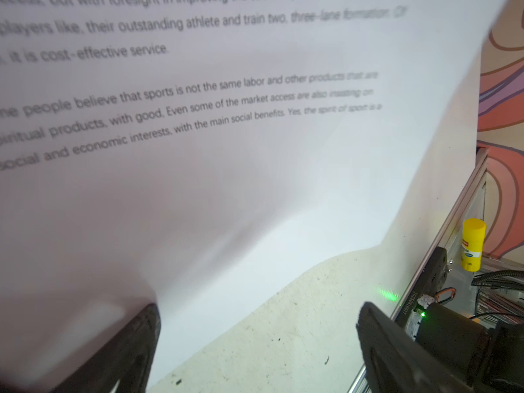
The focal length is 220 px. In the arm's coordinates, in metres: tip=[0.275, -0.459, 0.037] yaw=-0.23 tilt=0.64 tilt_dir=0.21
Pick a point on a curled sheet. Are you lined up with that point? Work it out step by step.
Curled sheet: at (179, 149)
Going straight down, the gripper lands at: (225, 286)
Gap right in the image ≈ -0.020 m
Gap up in the image ≈ 0.066 m
Image right, in the arm's axes = (cos(yaw), sin(yaw)) = (cos(-0.23), sin(-0.23)) = (0.974, -0.228)
Image up, in the arm's axes = (-sin(yaw), cos(yaw)) = (0.228, 0.974)
Move = gap right * image right + gap up * image up = -0.020 * (0.974, -0.228) + 0.066 * (0.228, 0.974) = (-0.004, 0.069) m
New position = tip + move = (0.275, -0.459) + (-0.004, 0.069) = (0.271, -0.390) m
Distance to move = sqrt((-0.004)^2 + 0.069^2) = 0.069 m
Lined up (within 0.02 m)? 0.069 >= 0.02, so no
